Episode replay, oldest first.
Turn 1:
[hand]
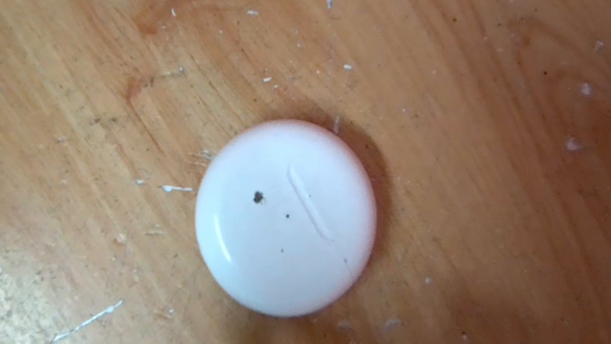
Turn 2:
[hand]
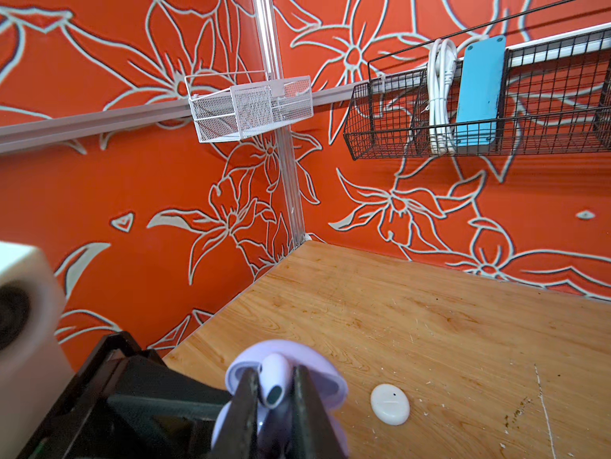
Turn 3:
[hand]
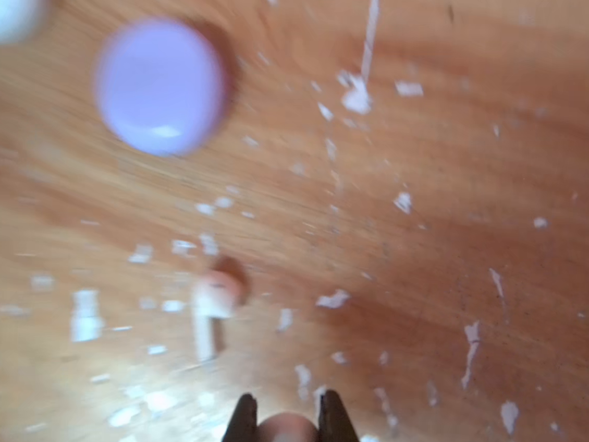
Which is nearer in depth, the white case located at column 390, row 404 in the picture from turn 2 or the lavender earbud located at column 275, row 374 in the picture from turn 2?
The closer one is the lavender earbud.
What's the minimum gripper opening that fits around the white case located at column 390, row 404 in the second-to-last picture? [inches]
roughly 2 inches
